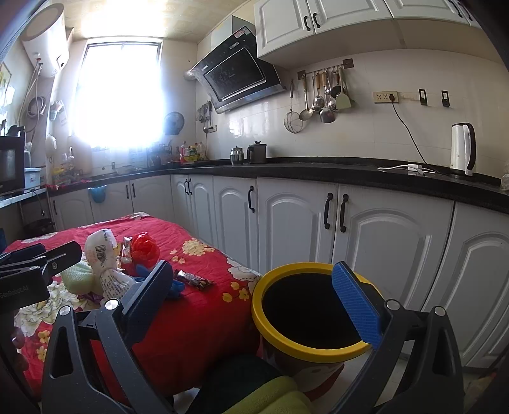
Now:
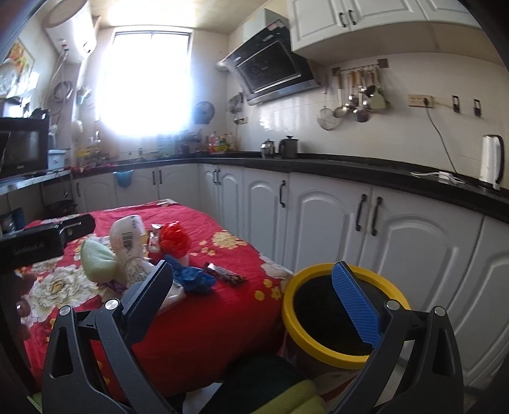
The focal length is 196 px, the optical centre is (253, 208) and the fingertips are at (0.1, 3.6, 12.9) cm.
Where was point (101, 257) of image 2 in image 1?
[78, 270]
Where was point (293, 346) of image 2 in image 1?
[268, 345]
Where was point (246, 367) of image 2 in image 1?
[224, 367]
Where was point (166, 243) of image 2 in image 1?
[136, 254]
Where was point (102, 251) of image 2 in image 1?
[79, 265]
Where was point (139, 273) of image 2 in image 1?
[113, 282]
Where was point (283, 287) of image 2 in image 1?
[251, 288]
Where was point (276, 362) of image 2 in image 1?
[255, 362]
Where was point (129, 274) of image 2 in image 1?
[104, 284]
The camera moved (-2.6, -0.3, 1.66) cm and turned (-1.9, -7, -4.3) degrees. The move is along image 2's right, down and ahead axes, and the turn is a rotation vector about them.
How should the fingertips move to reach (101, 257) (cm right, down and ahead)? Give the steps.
In image 1: (78, 270)
Lens distortion: too large to triangulate
Depth ≈ 22.0 cm
Right of the camera ≈ -22.8 cm
Down from the camera ≈ 7.2 cm
Offset = (right, down, depth) − fingertips = (-22.8, 7.2, 22.0) − (0.1, 3.6, 12.9) = (-22.9, 3.6, 9.1) cm
Is that point where the fingertips would close? no
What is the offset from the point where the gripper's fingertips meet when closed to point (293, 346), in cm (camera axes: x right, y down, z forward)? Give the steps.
In image 1: (268, 345)
Lens distortion: too large to triangulate
Depth ≈ 27.2 cm
Right of the camera ≈ 6.9 cm
Down from the camera ≈ 23.7 cm
Offset = (right, down, depth) − fingertips = (6.9, 23.7, 27.2) − (0.1, 3.6, 12.9) = (6.8, 20.1, 14.3) cm
Is that point where the fingertips would close? no
